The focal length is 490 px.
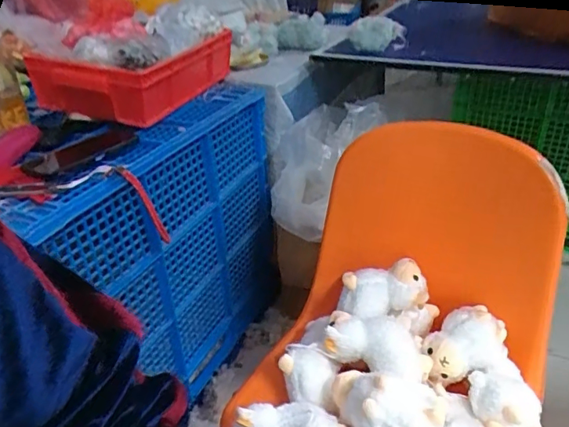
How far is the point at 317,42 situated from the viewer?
104.0 centimetres

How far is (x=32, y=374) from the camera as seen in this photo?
0.27m

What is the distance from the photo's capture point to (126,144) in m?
0.76

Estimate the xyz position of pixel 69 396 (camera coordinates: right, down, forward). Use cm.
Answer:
(-12.8, 10.9, 29.2)

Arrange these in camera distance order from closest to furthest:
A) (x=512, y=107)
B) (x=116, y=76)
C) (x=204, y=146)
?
(x=116, y=76) → (x=204, y=146) → (x=512, y=107)

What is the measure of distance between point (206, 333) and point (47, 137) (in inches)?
18.31

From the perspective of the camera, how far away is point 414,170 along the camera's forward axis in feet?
2.18

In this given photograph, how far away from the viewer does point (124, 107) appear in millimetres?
781

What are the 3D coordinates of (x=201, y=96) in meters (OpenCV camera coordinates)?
(-0.154, -0.216, 0.912)

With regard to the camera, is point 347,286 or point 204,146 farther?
point 204,146

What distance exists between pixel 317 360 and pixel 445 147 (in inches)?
11.85

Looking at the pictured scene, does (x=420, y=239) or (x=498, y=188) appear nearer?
(x=498, y=188)

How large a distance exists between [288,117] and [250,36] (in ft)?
1.03

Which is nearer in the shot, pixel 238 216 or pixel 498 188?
pixel 498 188

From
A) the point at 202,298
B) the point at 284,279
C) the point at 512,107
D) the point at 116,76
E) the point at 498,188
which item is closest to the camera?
the point at 498,188

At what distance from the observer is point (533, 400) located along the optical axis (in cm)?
51.7

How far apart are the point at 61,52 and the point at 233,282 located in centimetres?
52.2

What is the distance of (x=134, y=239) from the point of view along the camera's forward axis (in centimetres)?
71.5

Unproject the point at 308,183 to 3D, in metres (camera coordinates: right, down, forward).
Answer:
(0.045, -0.056, 0.917)

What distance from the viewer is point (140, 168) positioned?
0.75 m

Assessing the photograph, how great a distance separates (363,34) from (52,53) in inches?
22.06

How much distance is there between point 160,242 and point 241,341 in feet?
1.38

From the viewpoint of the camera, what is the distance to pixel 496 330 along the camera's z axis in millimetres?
570
